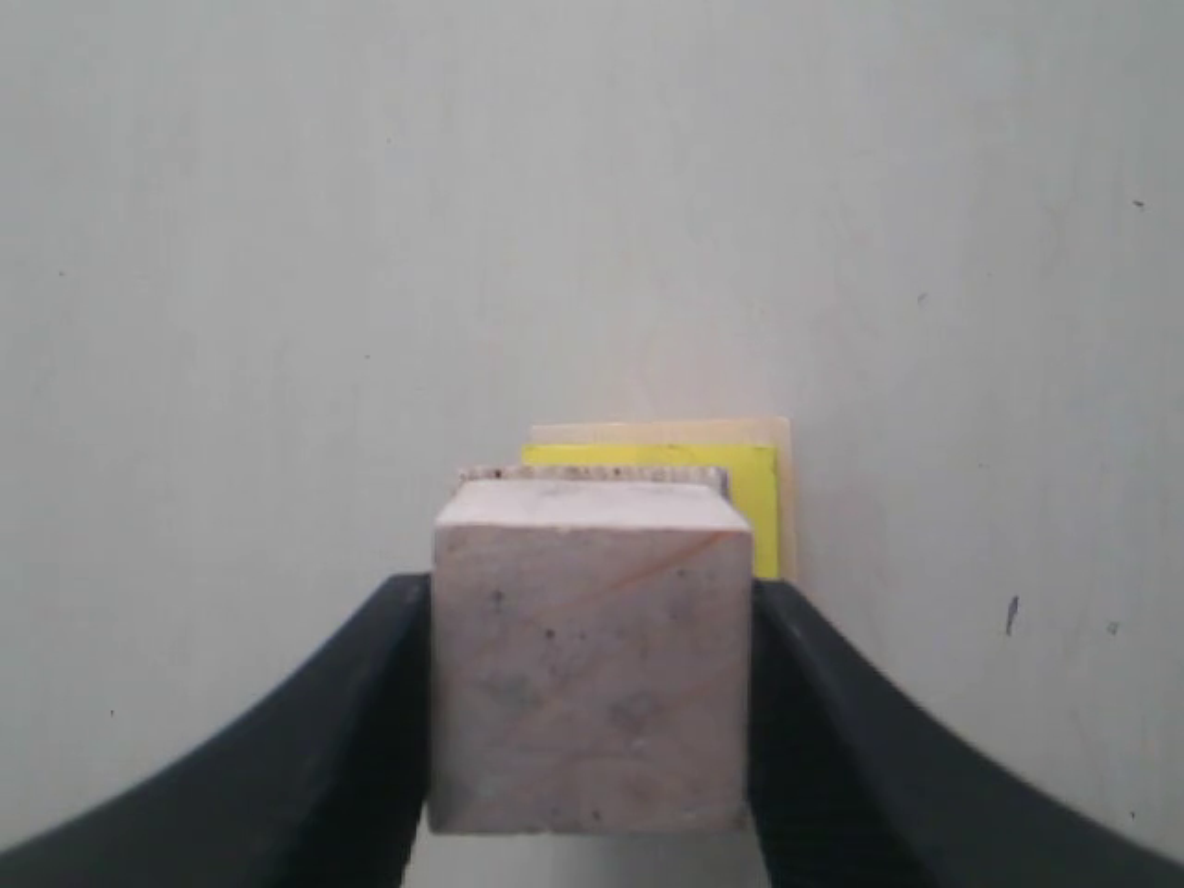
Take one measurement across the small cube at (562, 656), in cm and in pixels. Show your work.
Physical span ~ 3.7 cm
Endpoints: (433, 655), (747, 658)
Apparent span = sqrt((747 - 433)**2 + (658 - 655)**2) = 314 px
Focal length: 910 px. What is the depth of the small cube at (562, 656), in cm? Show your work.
Distance = focal length * physical span / apparent span = 910 * 3.7 / 314 = 10.7 cm
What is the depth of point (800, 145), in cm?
35.1
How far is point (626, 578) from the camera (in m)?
0.106
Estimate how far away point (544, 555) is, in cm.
10.6
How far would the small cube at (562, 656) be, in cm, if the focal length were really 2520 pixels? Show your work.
Distance = focal length * physical span / apparent span = 2520 * 3.7 / 314 = 29.7 cm
